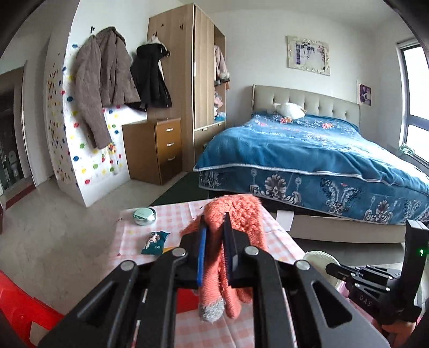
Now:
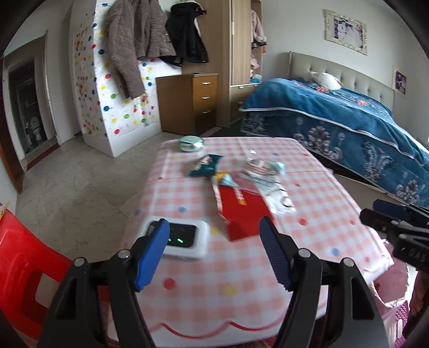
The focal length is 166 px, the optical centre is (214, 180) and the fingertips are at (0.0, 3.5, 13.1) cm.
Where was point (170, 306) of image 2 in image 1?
out of view
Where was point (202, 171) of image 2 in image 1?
[151, 250]
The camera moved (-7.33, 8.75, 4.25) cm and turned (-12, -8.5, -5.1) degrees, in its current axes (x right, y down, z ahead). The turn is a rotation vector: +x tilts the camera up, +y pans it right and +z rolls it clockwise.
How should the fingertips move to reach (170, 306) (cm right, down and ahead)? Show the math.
In image 1: out of view, so can't triangulate
Estimated depth: about 13.9 cm
Right of the camera: about -4.8 cm
Down from the camera: about 13.9 cm
From the fingertips = (right, down, depth) - fingertips = (-4.8, 13.9, 13.9) - (0.0, 3.5, 13.1) = (-4.8, 10.4, 0.8) cm
Between the fingers? no
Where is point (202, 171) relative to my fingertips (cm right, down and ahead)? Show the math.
In image 1: (151, 250)
Lens distortion: too large to triangulate
Estimated depth: about 32.2 cm
Right of the camera = (x - centre x) * depth / focal length = (202 - 214) * 32.2 / 166 = -2.3 cm
Down from the camera = (y - centre y) * depth / focal length = (171 - 180) * 32.2 / 166 = -1.7 cm
From the fingertips = (right, down, depth) - fingertips = (-2.3, -1.7, 32.2) - (0.0, 3.5, 13.1) = (-2.3, -5.2, 19.1) cm
Between the fingers? no
